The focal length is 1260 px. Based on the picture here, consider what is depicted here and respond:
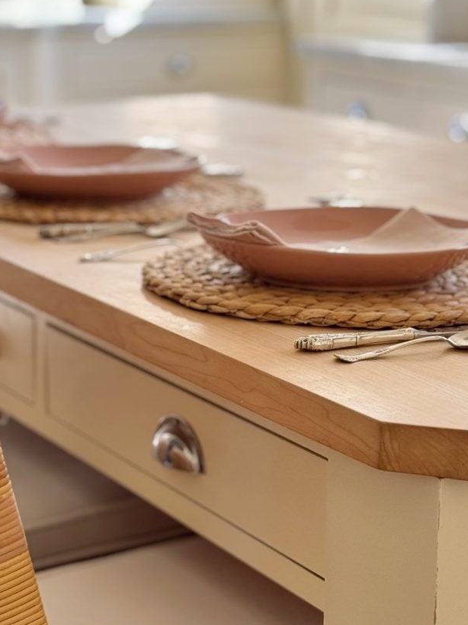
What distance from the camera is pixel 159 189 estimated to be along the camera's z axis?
4.80ft

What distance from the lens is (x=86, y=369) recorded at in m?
1.21

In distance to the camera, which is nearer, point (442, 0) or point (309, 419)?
point (309, 419)

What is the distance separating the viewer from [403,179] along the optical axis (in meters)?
1.69

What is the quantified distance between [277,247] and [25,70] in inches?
124

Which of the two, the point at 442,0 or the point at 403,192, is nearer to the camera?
the point at 403,192

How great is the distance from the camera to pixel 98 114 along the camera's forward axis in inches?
90.6

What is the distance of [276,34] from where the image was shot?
4.62 metres

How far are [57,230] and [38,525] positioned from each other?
31cm

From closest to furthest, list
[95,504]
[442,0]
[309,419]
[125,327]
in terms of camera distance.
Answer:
[309,419]
[125,327]
[95,504]
[442,0]

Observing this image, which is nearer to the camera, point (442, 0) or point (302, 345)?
point (302, 345)

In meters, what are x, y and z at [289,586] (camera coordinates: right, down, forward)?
(0.04, 0.20, 0.94)

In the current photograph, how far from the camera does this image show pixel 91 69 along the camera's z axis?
4.21 metres

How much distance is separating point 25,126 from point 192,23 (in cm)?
243

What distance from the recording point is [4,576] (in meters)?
0.70

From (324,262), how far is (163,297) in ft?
0.49

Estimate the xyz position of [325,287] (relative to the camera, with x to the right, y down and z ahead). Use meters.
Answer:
(0.08, -0.02, 1.06)

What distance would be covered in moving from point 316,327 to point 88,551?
44 centimetres

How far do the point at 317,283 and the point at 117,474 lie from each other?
277mm

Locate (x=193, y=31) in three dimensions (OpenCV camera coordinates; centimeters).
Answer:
(-14, -97, 437)

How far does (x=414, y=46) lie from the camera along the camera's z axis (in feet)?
12.7

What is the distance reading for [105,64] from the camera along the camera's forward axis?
4.23 meters

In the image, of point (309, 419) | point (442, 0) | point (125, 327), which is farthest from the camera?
point (442, 0)
